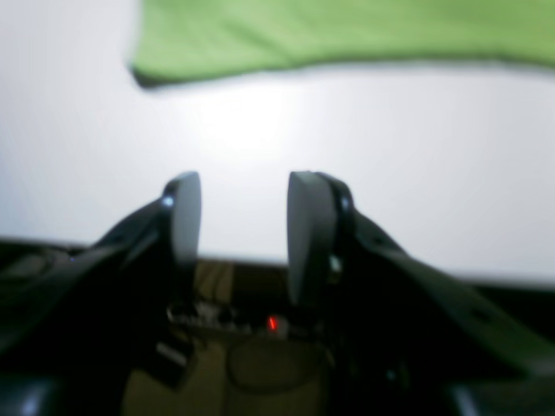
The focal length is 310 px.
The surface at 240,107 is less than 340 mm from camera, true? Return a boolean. True
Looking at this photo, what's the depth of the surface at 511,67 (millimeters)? Roughly 192 mm
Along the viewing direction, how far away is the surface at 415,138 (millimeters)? Roughly 182 mm
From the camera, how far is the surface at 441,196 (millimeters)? Roughly 174 mm
